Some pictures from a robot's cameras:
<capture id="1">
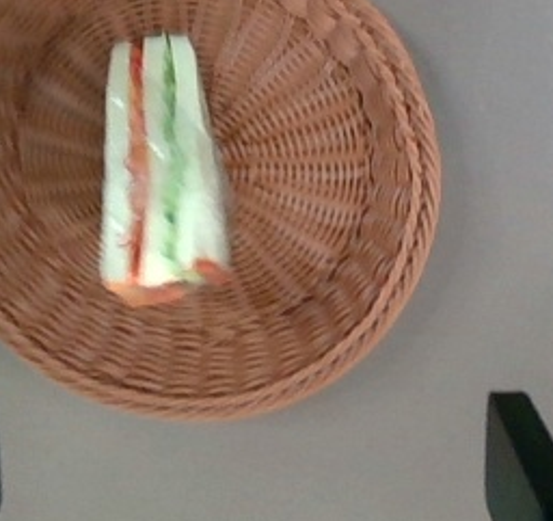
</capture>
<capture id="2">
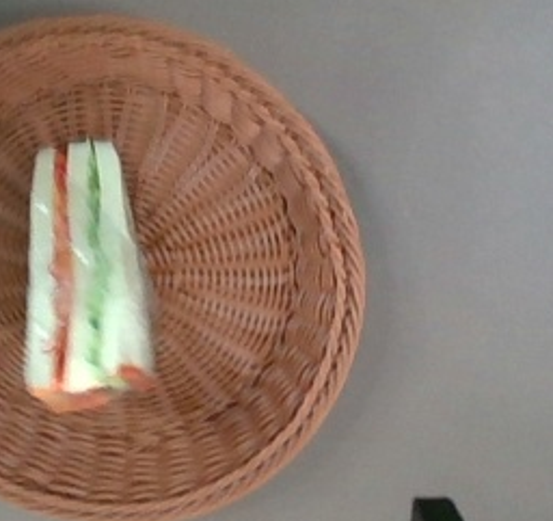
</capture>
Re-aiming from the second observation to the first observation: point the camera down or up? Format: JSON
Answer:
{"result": "down"}
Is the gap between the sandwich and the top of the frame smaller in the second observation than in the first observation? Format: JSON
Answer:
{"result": "no"}
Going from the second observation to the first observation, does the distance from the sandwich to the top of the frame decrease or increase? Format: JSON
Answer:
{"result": "decrease"}
